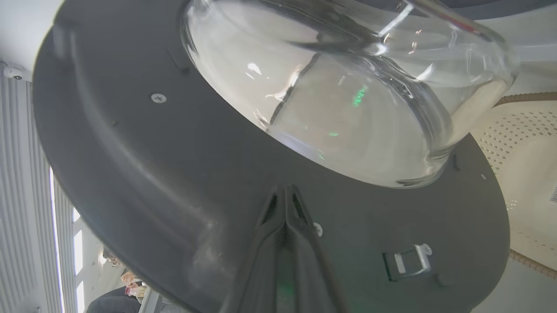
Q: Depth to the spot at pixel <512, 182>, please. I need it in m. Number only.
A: 0.377
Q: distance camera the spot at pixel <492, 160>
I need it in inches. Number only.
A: 15.4
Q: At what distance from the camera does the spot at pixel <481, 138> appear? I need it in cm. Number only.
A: 37.5
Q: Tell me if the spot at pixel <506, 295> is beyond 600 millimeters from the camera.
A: no
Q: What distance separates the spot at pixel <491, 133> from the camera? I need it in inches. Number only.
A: 14.5
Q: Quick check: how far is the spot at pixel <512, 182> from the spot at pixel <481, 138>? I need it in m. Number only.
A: 0.106
